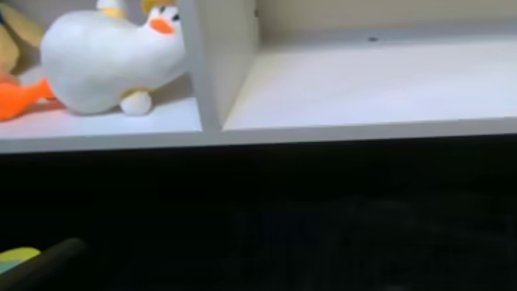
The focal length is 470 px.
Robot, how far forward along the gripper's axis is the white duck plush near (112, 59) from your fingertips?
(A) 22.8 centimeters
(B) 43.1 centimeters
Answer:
(A)
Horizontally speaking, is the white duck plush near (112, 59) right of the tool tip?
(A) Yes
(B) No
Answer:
(B)
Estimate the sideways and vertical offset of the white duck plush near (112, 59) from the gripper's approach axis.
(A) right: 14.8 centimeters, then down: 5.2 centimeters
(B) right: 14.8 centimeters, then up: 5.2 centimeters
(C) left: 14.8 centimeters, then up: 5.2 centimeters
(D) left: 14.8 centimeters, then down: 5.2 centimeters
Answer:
(D)
